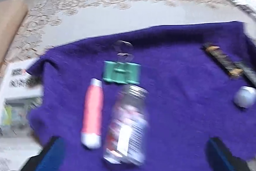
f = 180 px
the black bar @ (254, 80) distance to camera: 233 millimeters
the pink tube @ (93, 113) - width: 22 millimeters
farther target (the brown bar @ (222, 60), the white USB lamp @ (245, 97)): the brown bar
the green binder clip @ (122, 72) observed depth: 229 millimeters
